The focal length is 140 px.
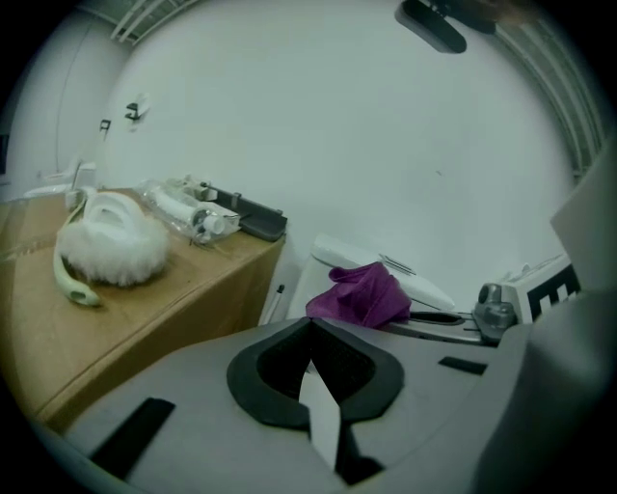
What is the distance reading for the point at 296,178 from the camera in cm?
43.3

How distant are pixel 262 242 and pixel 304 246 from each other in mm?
152

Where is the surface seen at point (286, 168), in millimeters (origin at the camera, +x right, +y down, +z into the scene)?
(-73, -248, 429)

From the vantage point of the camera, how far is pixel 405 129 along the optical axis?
0.34m

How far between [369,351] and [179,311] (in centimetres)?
17.0

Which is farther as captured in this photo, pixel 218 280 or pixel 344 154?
pixel 344 154

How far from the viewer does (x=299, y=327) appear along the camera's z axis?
9.0 cm

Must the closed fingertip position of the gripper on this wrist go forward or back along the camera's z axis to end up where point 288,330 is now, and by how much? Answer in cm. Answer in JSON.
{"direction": "back", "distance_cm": 2.6}

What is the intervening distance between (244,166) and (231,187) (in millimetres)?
88

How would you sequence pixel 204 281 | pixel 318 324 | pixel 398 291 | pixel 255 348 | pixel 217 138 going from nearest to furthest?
pixel 255 348
pixel 318 324
pixel 398 291
pixel 204 281
pixel 217 138

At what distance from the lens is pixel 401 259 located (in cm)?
44.2

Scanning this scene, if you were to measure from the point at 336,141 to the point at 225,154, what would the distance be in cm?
39.8

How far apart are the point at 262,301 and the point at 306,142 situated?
0.57 m

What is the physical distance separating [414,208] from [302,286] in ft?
1.37

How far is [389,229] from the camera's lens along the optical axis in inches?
16.81

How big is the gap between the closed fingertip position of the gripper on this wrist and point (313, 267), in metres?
0.15

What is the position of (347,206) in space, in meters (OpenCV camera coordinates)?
(0.116, -0.121, 0.432)

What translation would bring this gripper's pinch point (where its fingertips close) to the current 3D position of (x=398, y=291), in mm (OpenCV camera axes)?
(80, -8, 17)

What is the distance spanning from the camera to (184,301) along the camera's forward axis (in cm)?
11.9

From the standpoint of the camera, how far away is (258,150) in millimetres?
425

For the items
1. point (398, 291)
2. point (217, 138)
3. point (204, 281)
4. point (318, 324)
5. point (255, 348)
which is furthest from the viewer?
point (217, 138)

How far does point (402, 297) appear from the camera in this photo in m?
0.12

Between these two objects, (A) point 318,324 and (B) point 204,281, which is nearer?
(A) point 318,324

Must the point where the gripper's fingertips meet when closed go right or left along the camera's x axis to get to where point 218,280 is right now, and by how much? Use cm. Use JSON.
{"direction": "left", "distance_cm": 13.2}

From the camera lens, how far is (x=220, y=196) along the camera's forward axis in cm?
46.7

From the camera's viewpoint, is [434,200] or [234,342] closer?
[234,342]

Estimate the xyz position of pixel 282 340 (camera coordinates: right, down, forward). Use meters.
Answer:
(-0.015, 0.053, 0.073)
